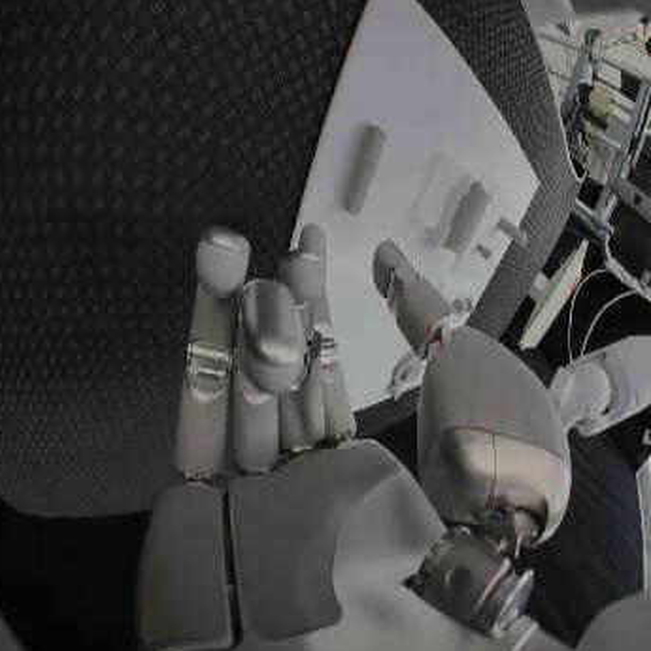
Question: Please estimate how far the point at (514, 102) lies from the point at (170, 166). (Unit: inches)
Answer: ~12.8 inches.

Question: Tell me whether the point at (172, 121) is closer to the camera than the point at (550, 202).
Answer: Yes.

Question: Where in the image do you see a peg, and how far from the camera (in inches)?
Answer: (363, 166), 6.0 inches

